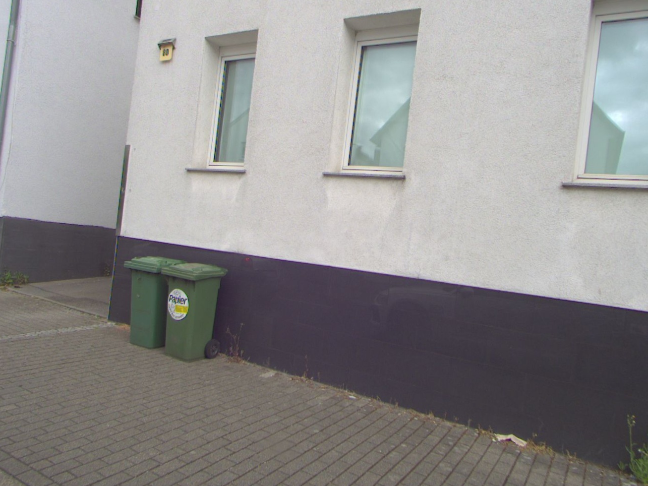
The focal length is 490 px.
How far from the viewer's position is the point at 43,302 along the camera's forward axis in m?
7.02

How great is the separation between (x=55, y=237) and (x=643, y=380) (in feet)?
28.2

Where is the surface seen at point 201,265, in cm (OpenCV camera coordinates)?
(-137, 24, 544)

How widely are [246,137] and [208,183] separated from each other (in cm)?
74

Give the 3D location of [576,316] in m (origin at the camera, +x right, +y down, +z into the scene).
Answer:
(1.87, 0.53, 3.65)

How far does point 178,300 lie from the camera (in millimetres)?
4858

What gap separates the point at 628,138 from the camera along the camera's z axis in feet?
12.8

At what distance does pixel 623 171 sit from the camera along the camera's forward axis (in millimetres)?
3841

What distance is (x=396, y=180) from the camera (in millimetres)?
4411

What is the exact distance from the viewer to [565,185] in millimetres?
3788

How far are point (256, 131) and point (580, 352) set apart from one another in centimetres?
361

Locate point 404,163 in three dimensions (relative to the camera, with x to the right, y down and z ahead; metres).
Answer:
(0.71, -0.68, 4.35)

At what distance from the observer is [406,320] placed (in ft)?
14.0

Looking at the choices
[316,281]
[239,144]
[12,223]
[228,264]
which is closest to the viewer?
[316,281]

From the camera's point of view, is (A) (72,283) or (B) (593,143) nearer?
(B) (593,143)

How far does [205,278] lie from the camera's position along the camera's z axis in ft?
15.7

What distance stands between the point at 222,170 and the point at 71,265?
4978mm

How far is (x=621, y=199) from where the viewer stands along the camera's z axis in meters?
3.59

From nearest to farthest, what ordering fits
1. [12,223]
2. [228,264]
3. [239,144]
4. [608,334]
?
[608,334] < [228,264] < [239,144] < [12,223]

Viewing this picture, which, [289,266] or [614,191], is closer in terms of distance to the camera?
[614,191]

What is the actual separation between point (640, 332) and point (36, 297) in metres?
7.54

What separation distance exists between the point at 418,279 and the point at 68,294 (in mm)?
5927

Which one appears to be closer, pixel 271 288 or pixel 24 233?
pixel 271 288
